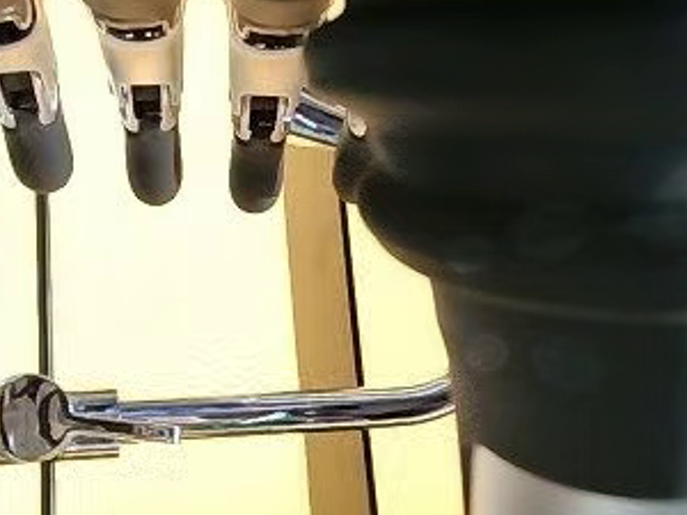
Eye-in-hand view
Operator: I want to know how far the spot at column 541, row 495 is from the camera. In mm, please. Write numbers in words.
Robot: eighty-two millimetres
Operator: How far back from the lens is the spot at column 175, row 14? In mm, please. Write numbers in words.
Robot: one hundred twenty millimetres
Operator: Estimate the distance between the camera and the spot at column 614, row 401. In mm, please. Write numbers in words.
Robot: seventy-three millimetres
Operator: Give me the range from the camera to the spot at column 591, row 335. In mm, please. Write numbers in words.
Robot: seventy millimetres
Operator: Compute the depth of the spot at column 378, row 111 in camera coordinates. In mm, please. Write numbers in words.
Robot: sixty-eight millimetres
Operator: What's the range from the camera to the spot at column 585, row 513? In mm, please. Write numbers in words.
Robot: eighty-one millimetres
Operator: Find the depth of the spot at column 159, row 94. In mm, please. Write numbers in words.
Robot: one hundred fifty-six millimetres
